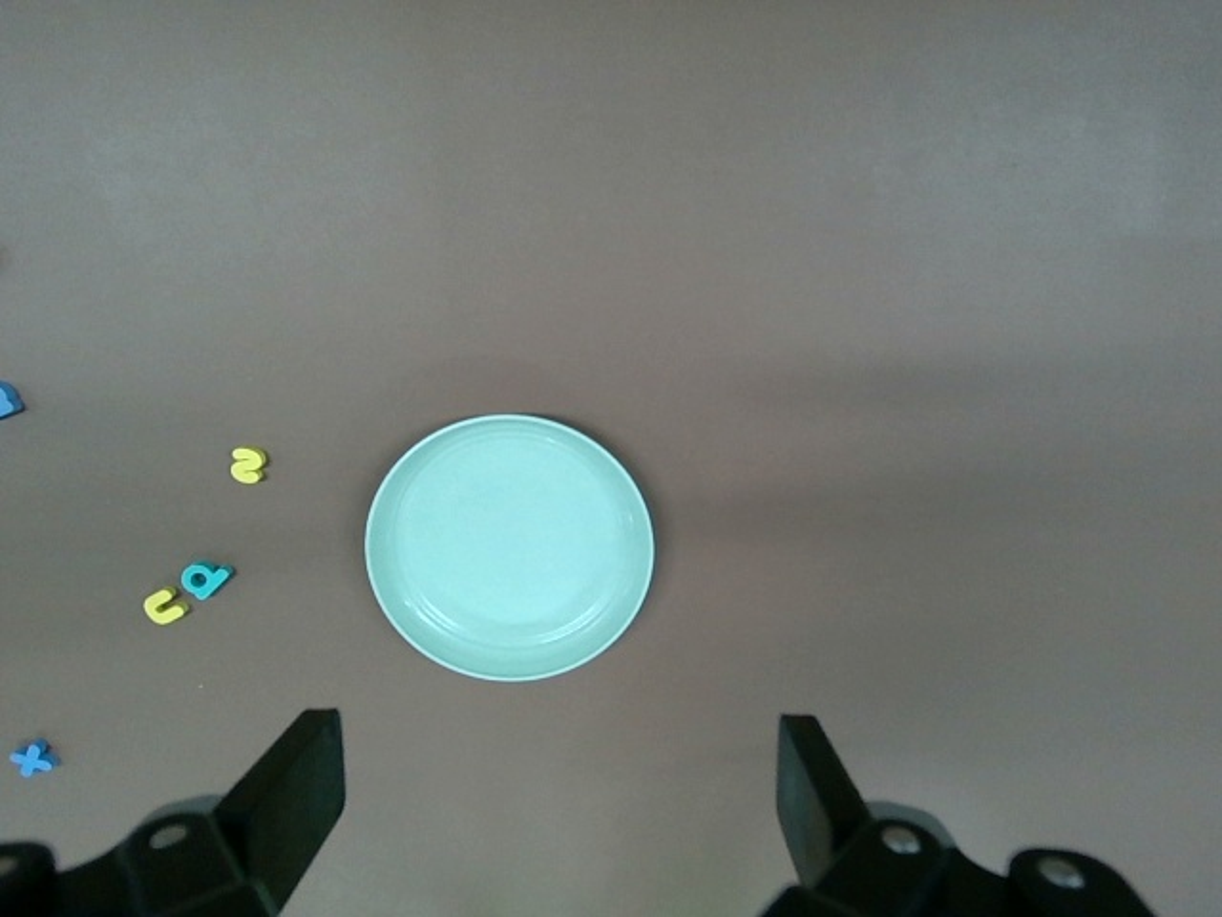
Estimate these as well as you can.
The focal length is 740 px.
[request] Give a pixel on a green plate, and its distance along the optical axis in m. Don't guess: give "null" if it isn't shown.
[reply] (510, 547), 0.532 meters
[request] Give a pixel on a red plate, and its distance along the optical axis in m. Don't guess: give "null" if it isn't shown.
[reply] null
